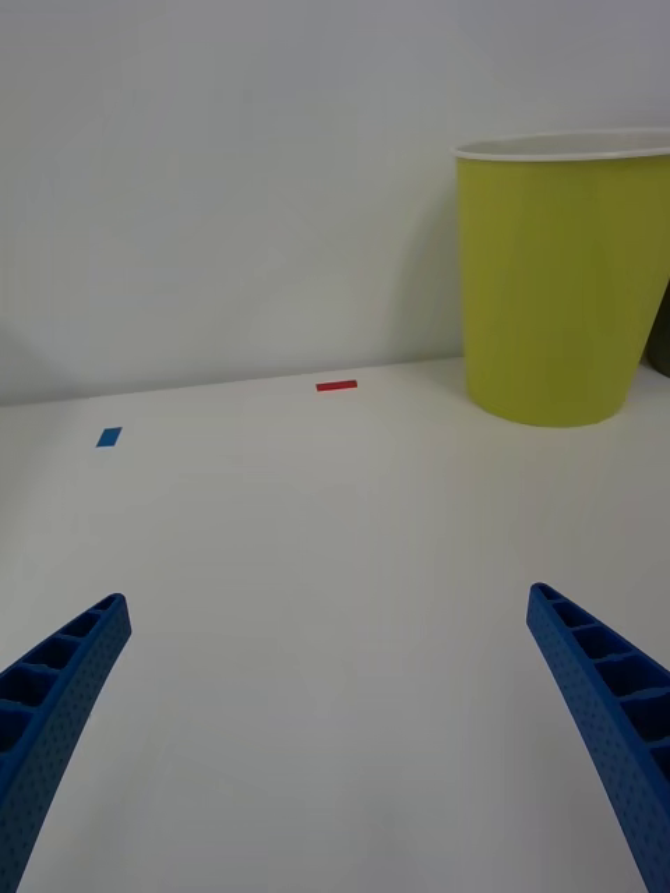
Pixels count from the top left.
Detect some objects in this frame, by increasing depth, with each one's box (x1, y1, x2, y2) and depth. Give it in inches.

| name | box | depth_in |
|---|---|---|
| yellow-green paper cup | [455, 128, 670, 426] | 16.0 |
| blue tape piece | [96, 427, 123, 448] | 22.1 |

